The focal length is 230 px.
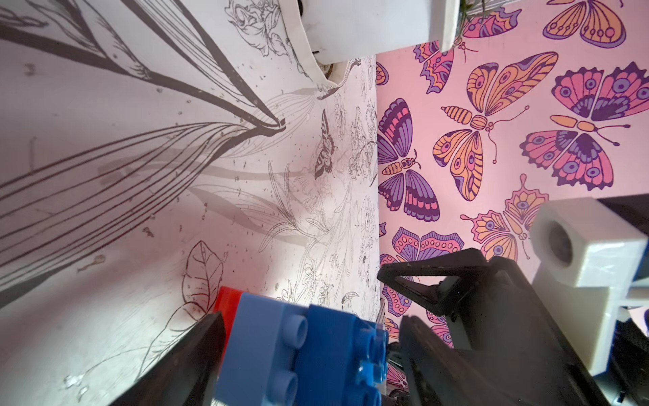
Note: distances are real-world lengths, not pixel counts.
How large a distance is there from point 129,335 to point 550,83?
30.98 inches

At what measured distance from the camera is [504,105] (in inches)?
21.26

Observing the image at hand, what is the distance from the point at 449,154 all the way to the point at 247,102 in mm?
591

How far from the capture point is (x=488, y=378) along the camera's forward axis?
0.393ft

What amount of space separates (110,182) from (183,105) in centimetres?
5.3

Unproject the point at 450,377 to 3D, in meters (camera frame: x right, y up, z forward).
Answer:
(0.038, -0.046, 0.063)

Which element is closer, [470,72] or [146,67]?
[146,67]

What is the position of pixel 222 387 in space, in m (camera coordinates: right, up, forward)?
(-0.030, -0.058, 0.074)

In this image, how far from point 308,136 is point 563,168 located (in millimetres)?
620

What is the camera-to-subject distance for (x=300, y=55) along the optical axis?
23.4cm

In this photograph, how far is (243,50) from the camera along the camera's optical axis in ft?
0.558

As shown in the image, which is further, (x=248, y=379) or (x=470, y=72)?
(x=470, y=72)

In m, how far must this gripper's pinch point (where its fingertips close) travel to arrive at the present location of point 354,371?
0.022

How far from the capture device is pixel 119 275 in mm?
101

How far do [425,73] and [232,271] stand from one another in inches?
26.34

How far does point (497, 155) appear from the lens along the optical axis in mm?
557

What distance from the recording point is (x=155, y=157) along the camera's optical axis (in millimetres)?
115

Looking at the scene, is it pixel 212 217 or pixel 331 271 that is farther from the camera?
pixel 331 271

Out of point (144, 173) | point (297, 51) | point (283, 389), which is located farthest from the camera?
point (297, 51)

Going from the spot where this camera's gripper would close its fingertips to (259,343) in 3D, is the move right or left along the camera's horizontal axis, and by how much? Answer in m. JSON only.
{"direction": "left", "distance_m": 0.018}

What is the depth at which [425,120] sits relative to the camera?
614mm

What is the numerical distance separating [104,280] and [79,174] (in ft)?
0.139

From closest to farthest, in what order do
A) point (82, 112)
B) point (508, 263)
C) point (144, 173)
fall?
point (82, 112) < point (144, 173) < point (508, 263)

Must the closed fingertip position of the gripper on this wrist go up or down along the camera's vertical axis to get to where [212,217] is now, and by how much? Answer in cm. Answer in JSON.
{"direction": "up", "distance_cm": 4.0}

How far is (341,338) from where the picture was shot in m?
0.080

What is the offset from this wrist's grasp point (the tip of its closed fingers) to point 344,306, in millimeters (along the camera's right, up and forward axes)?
(51, -117, 286)

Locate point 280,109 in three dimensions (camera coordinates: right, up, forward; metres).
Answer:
(-0.032, 0.079, 0.213)
